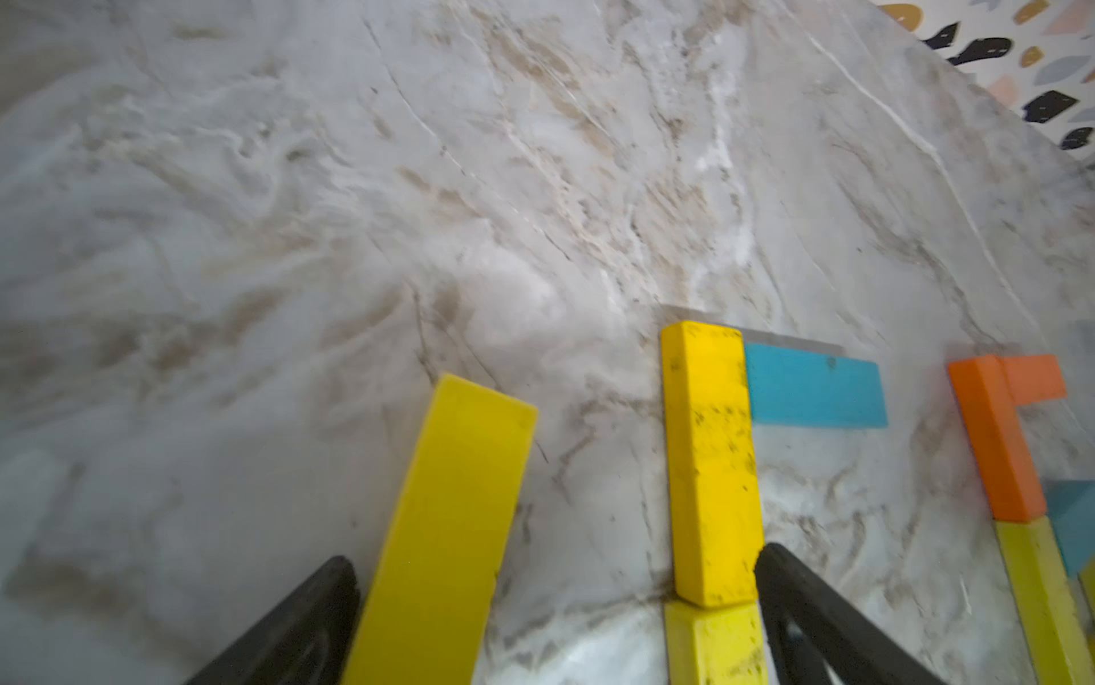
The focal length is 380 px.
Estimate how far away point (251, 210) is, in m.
0.11
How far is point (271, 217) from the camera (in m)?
0.11
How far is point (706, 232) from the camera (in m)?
0.18
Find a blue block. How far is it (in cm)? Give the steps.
Location: (814, 386)
Edge pixels: (813, 427), (818, 353)
Size in pixels = √((818 - 813)² + (427 - 353)²) = 74 px
Real size ≈ 3.1 cm
Distance from the camera = focal length × real size / size in pixels = 380 × 3.1 / 74 = 15.9 cm
